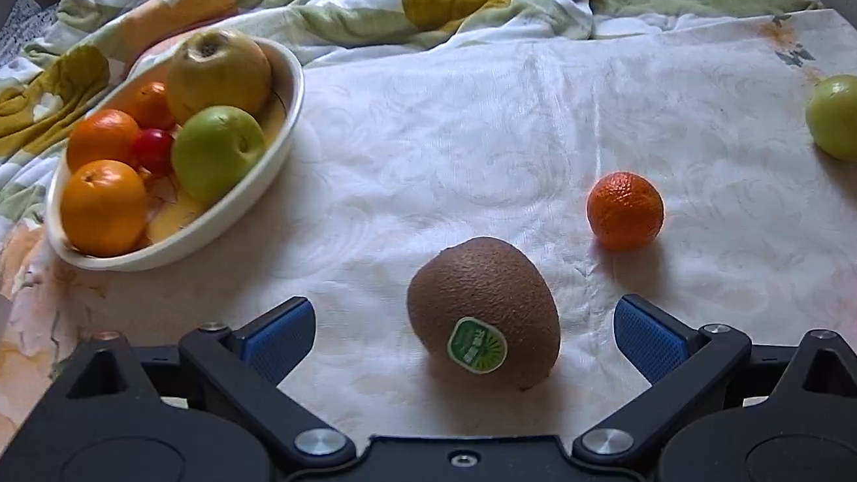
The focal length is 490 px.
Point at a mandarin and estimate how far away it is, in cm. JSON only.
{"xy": [625, 211], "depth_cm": 20.2}
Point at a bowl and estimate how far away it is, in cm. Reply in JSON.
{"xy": [255, 185], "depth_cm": 22.7}
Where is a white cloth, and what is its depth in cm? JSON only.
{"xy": [464, 127], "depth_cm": 28.0}
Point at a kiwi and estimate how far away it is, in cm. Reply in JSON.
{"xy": [483, 313], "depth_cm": 16.2}
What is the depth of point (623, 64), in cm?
30.6
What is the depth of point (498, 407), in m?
0.177
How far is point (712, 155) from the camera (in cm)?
25.0
